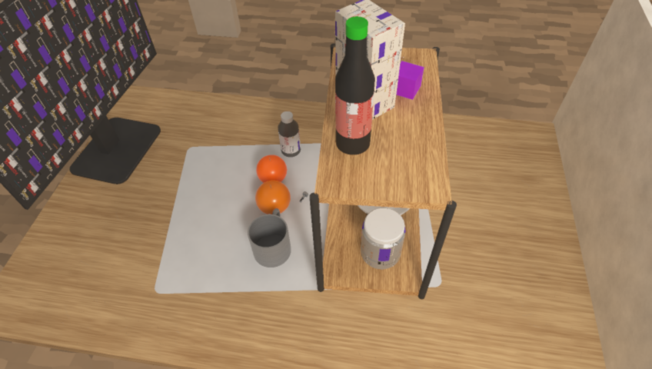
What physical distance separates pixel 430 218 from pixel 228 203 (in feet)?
1.62

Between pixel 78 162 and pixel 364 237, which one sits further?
pixel 78 162

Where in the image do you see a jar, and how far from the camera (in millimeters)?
(382, 238), 897 millimeters

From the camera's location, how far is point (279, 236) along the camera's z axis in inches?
41.65

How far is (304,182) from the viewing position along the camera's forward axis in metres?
1.16

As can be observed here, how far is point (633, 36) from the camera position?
0.90m

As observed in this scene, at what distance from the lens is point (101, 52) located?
1.11 metres

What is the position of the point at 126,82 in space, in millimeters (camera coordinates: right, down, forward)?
(-537, -274, 1222)

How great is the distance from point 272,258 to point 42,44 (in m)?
0.65

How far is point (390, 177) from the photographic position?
2.418ft

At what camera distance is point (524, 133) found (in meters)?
1.25

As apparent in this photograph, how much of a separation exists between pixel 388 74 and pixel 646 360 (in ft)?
2.08

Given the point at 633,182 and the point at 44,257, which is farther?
the point at 44,257

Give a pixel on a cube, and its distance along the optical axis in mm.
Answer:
(409, 80), 823 mm

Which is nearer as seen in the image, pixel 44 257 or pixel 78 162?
pixel 44 257

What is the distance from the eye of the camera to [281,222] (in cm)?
100.5

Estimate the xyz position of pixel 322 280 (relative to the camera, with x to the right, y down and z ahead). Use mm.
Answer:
(-7, 199, 937)

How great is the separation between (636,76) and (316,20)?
2.09 metres

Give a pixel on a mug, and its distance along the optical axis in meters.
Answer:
[270, 236], 1.059 meters

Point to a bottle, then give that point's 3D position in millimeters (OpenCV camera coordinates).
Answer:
(289, 135), at (-93, -124, 1152)

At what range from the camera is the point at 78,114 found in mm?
1075
